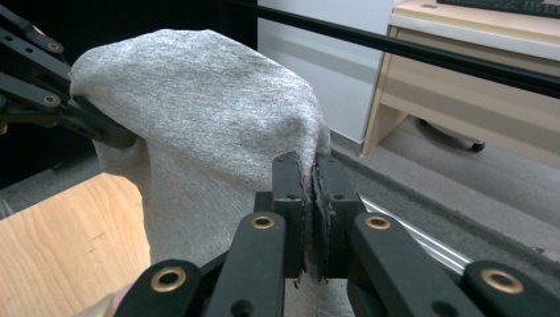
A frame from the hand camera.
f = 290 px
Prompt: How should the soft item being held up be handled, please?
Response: Grip it firmly by the edges.

Prompt: what depth is point (108, 153) at
Tell me briefly.
Response: From the lens, point (108, 153) is about 7.7 in away.

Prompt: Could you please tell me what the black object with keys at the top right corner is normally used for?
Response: It is normally used for typing on a computer.

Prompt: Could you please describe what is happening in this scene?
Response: Two black robotic grippers are holding up a piece of soft grey fabric, one at the left and one in the foreground. Below it on the left is a light wooden surface. In the background there are a pale desk, a grey floor and a black bar running across the view.

Prompt: What's the distance between point (321, 245) and point (448, 87)? Answer in a sentence.
Response: The vector from point (321, 245) to point (448, 87) has a length of 50.1 in.

Prompt: Tell which is farther away: point (321, 245) or the point seen at (204, 124). Answer in a sentence.
Response: Comparing point (321, 245) with the point seen at (204, 124), the object at greater depth is the point seen at (204, 124).

Prompt: how far between the point seen at (204, 124) and point (540, 35)
Tell me briefly.
Response: Straight-line distance, the point seen at (204, 124) to point (540, 35): 46.0 in.

